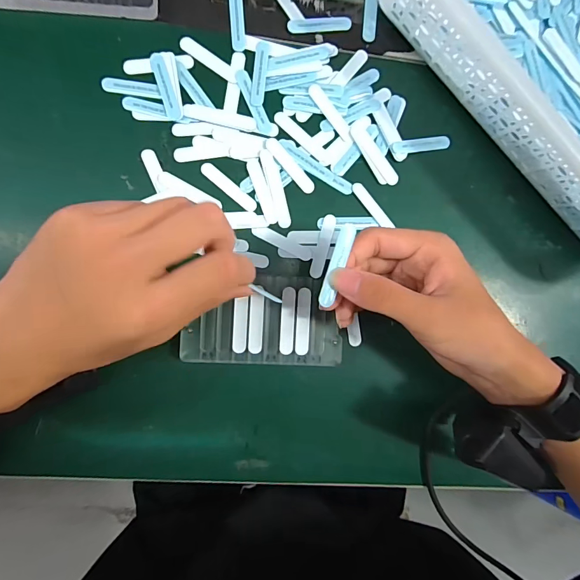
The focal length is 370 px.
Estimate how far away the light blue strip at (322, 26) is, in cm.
29.4
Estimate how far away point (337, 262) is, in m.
0.224
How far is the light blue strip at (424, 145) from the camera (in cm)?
30.4
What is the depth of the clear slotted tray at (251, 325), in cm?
28.6
